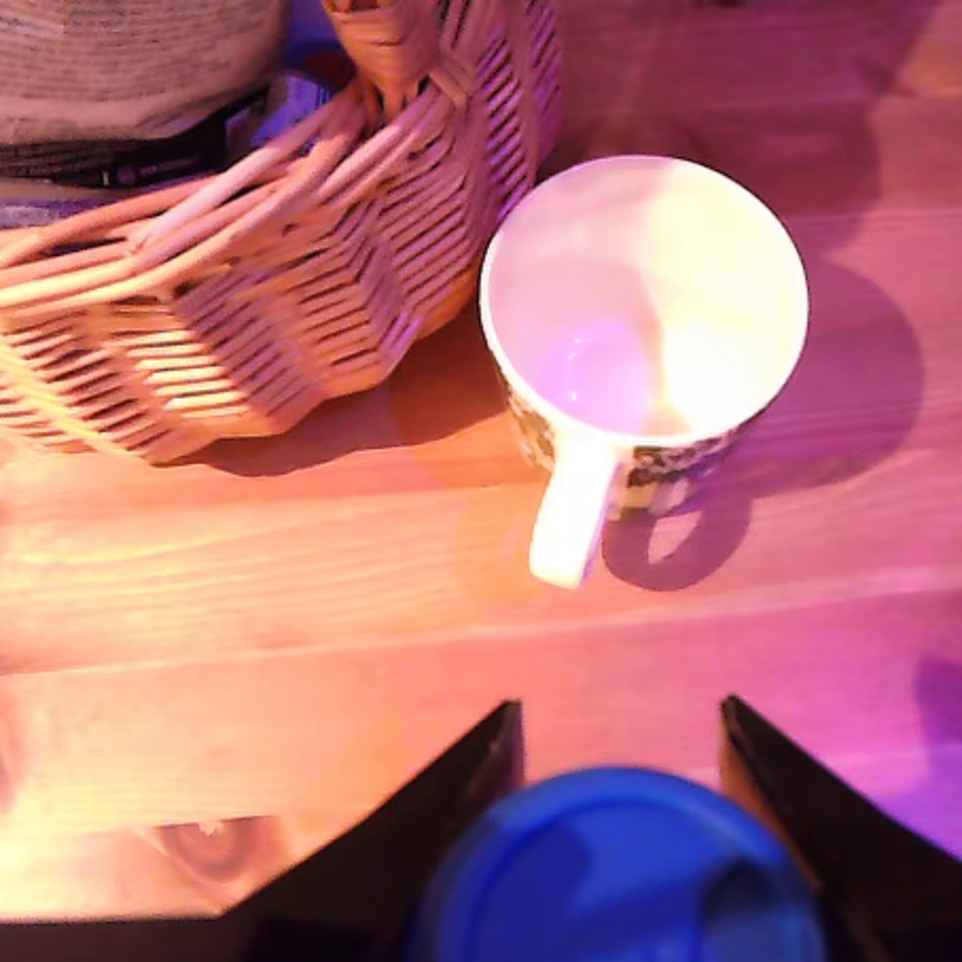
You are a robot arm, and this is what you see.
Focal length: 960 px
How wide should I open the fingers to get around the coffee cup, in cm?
8 cm

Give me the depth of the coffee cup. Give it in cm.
31 cm

